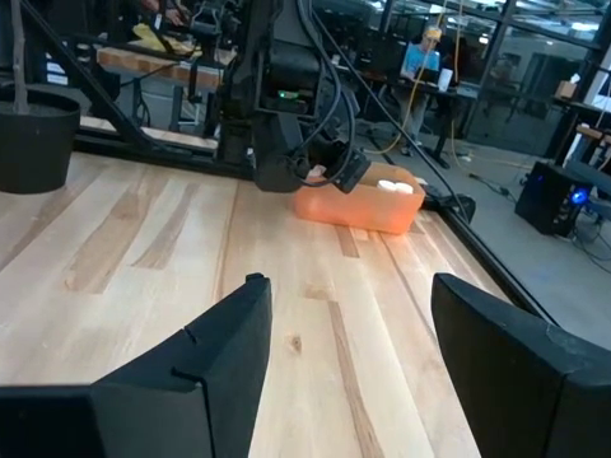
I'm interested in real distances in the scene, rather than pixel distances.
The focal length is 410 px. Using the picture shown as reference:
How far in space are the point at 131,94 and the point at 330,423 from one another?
1.553 metres

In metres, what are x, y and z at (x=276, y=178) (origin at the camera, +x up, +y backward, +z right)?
(0.056, -0.465, -0.031)

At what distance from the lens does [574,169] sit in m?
3.202

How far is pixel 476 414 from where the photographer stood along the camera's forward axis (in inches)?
3.28

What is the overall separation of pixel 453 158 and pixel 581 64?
1738 millimetres

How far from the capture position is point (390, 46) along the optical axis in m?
3.583

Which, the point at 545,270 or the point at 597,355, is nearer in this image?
the point at 597,355

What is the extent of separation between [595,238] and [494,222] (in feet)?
2.513

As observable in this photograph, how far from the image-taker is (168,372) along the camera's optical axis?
2.46 inches

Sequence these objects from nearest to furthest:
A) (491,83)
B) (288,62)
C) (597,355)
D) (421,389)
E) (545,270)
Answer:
(597,355)
(421,389)
(288,62)
(545,270)
(491,83)

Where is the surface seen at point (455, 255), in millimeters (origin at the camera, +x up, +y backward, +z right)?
(-37, -581, 212)

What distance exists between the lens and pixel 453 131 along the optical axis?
474.9 centimetres

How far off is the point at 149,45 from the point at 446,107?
353.3cm

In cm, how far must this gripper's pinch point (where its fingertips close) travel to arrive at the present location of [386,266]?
41.4

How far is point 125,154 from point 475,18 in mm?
4698

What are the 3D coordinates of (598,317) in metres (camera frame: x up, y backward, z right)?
(-0.478, -2.172, 1.586)

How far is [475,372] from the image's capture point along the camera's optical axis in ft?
0.271

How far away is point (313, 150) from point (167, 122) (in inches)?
80.25

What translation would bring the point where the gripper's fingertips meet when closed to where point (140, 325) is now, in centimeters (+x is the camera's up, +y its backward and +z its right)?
(-6.0, -23.4, -14.8)

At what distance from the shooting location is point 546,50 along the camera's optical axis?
444.3 cm

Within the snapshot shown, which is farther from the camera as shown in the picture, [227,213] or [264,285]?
[227,213]

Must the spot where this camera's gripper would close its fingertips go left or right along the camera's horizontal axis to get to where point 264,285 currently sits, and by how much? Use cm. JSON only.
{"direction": "left", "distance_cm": 2.5}

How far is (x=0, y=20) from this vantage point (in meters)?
0.555

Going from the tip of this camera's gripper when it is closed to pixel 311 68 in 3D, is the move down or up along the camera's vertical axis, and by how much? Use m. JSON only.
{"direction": "up", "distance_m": 0.192}

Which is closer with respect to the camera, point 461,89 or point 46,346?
point 46,346

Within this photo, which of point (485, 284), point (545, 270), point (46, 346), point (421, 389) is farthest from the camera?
point (545, 270)

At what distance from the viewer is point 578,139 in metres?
3.680
